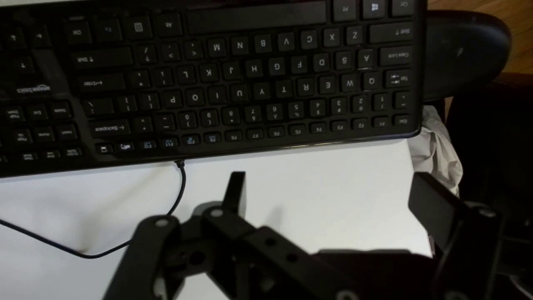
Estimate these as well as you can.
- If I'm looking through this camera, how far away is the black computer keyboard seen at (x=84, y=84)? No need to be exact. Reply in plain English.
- It's roughly 25 cm from the lens.
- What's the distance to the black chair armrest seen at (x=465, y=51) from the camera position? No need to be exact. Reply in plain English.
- Somewhere near 34 cm.
